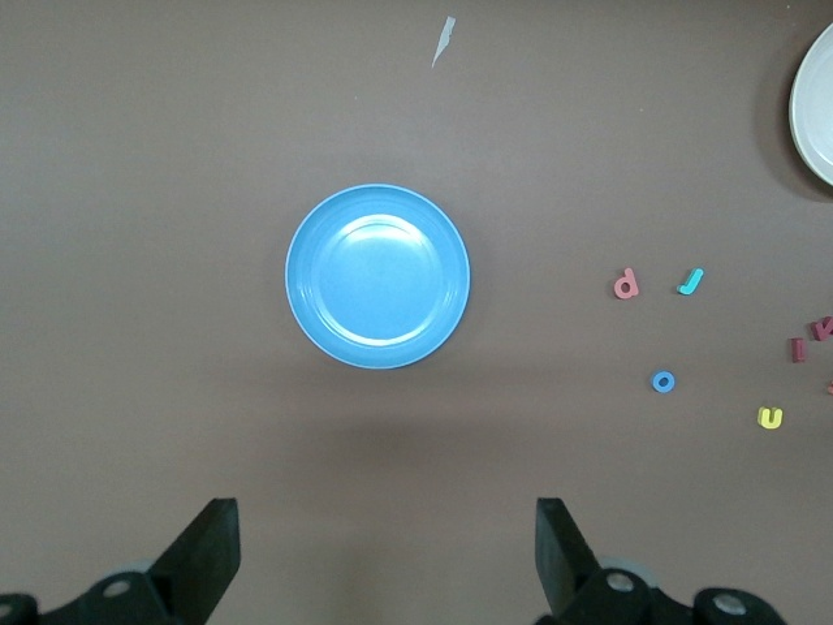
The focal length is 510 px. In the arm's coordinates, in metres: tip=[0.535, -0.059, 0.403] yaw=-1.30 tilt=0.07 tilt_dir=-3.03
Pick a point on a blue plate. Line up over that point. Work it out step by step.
Blue plate: at (378, 259)
Where the gripper would land: (415, 316)
Offset right in the image ≈ -0.040 m
Offset up in the image ≈ 0.063 m
Image right, in the arm's axes = (cos(yaw), sin(yaw)) = (cos(-1.30), sin(-1.30)) = (0.267, -0.964)
Image up, in the arm's axes = (-sin(yaw), cos(yaw)) = (0.964, 0.267)
Move = offset right × image right + offset up × image up = -0.040 × (0.267, -0.964) + 0.063 × (0.964, 0.267) = (0.050, 0.055) m
New position = tip + move = (0.535, -0.059) + (0.050, 0.055) = (0.585, -0.004) m
Length of the move = √(0.050² + 0.055²) = 0.074 m
Lined up already (within 0.02 m)? 0.074 ≥ 0.02, so no
